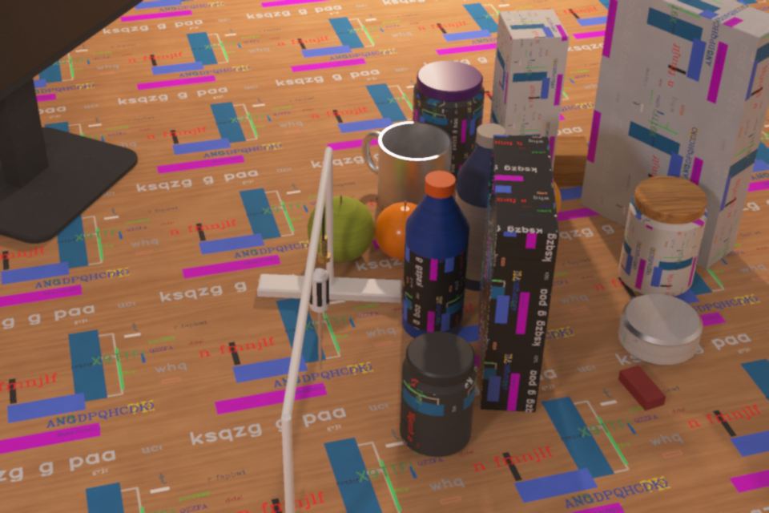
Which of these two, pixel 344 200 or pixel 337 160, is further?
pixel 337 160

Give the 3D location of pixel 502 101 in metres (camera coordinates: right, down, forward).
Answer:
(0.144, -0.189, 1.446)

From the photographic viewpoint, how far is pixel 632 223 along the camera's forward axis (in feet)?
4.289

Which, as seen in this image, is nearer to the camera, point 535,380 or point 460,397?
point 460,397

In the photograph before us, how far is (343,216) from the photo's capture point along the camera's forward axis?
4.391 ft

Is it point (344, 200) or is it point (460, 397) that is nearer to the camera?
point (460, 397)

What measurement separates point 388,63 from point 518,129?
38.6cm

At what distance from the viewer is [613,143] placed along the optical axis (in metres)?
1.405

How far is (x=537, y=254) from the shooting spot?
42.18 inches

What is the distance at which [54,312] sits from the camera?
1.299m

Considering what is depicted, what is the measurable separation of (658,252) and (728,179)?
115 millimetres

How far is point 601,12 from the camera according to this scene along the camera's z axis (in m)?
1.932

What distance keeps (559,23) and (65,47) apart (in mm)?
604

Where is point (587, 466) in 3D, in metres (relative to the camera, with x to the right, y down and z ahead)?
(0.193, 0.199, 1.133)

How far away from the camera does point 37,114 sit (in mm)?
1463

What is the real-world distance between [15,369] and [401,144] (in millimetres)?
540

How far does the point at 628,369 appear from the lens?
1225 mm
